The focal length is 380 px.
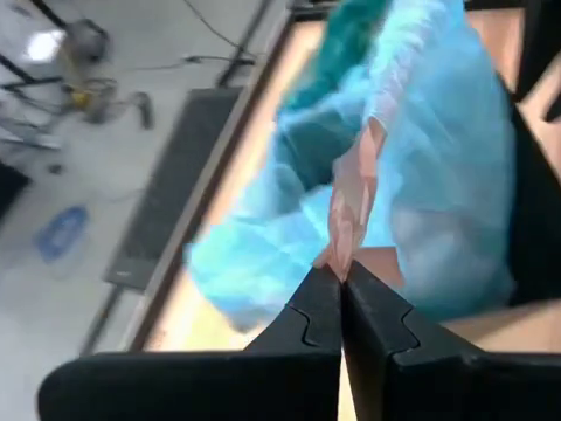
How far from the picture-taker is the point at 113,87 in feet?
8.362

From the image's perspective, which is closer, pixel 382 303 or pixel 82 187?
pixel 382 303

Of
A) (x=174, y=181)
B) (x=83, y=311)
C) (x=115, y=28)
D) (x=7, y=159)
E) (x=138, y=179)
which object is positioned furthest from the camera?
(x=115, y=28)

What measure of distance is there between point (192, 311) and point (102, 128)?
7.029 ft

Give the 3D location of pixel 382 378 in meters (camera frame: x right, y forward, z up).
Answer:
(0.018, 0.063, -0.029)

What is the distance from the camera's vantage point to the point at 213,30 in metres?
2.404

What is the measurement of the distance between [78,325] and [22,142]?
147.0 centimetres

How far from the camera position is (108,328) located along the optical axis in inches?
65.53

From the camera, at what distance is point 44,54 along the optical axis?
2640 millimetres

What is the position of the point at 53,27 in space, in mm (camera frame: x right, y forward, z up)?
(-1697, 2946, 1370)

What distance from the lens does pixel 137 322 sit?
58.1cm

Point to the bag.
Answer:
[421, 174]

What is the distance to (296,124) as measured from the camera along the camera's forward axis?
1.088 feet

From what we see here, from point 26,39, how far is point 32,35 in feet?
0.298

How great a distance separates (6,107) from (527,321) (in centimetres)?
347.1

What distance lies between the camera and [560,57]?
10.85 inches

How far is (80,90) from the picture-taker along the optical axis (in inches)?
103.86
